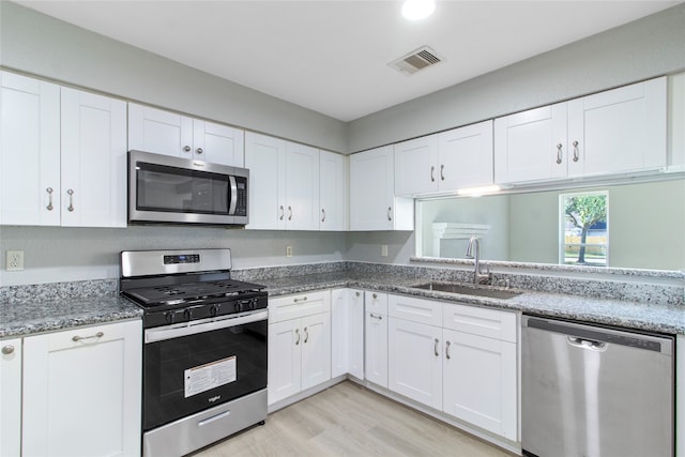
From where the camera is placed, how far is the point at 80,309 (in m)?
1.78

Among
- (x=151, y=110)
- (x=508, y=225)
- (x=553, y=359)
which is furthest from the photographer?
(x=508, y=225)

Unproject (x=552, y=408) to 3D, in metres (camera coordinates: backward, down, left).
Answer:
(-1.83, 0.98, -1.15)

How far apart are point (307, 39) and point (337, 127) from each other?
1.42m

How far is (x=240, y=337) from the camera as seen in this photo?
218 centimetres

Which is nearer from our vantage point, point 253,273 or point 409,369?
point 409,369

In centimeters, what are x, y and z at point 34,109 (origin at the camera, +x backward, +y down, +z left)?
(-180, -64, 165)

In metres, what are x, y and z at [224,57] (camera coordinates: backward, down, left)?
(-2.26, -1.15, 0.80)

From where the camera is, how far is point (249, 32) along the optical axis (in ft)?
6.50

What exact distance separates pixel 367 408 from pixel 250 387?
908 millimetres

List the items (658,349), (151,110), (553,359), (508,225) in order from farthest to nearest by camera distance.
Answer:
(508,225)
(151,110)
(553,359)
(658,349)

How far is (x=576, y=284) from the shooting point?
222 cm

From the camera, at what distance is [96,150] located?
199cm

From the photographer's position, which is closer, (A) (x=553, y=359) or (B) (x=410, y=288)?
(A) (x=553, y=359)

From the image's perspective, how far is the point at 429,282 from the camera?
9.68 feet

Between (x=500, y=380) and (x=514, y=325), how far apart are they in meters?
0.36

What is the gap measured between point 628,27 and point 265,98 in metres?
2.45

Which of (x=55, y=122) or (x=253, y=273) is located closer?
(x=55, y=122)

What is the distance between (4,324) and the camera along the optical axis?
4.90 ft

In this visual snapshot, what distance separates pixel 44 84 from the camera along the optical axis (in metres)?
1.83

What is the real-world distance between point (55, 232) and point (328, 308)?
190 cm

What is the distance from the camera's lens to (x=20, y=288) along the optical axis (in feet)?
6.25

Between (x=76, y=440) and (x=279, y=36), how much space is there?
7.89 feet
